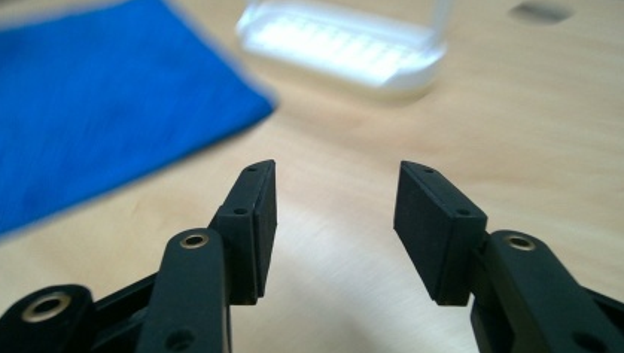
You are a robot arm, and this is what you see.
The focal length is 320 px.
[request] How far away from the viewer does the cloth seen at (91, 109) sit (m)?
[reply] 0.253 metres
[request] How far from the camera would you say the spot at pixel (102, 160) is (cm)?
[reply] 21.7 centimetres
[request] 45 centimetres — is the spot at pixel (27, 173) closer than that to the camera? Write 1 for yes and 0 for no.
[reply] 1
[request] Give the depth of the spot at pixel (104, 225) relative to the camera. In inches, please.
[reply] 7.1 inches
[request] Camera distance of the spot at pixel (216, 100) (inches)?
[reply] 10.1 inches
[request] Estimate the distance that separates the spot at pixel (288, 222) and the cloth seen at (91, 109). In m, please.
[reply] 0.195 metres
